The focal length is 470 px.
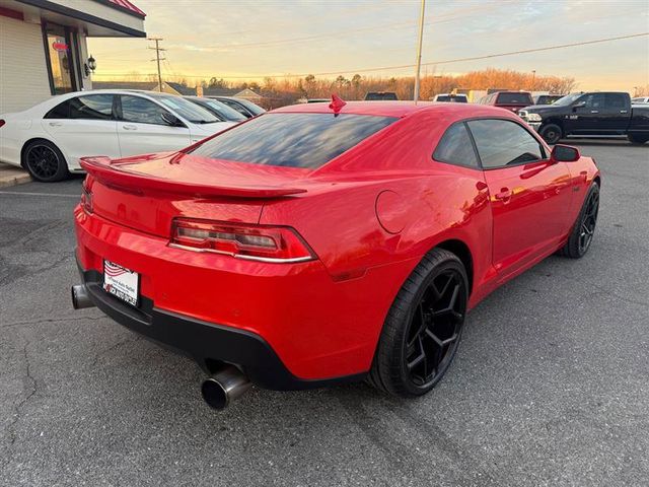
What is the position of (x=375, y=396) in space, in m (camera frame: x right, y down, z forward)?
(0.27, 0.80, 2.48)

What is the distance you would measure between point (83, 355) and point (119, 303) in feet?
2.76

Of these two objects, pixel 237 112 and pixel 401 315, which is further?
pixel 237 112

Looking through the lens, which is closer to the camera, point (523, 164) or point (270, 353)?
point (270, 353)

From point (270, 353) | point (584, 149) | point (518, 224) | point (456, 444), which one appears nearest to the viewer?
point (270, 353)

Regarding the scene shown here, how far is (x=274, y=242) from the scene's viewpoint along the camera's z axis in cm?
176

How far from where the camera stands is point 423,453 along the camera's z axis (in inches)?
81.6

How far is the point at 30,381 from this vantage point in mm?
2514

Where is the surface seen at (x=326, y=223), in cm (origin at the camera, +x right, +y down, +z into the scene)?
(1, -8, 185)

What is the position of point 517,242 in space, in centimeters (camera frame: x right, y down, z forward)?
(133, 0, 327)

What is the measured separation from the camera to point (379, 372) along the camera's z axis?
7.27 ft

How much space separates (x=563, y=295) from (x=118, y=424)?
3.28 meters

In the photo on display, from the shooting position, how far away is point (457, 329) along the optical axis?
2.68 m

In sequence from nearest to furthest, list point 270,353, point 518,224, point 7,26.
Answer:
point 270,353, point 518,224, point 7,26

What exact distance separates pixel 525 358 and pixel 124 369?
91.6 inches

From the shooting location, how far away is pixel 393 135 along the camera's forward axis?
8.38 ft

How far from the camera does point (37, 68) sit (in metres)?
11.3

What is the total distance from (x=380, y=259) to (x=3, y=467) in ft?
5.84

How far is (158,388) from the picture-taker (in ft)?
8.16

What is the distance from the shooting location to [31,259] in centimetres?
429

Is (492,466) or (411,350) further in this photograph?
(411,350)

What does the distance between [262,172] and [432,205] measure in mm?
849

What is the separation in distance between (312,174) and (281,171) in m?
0.18
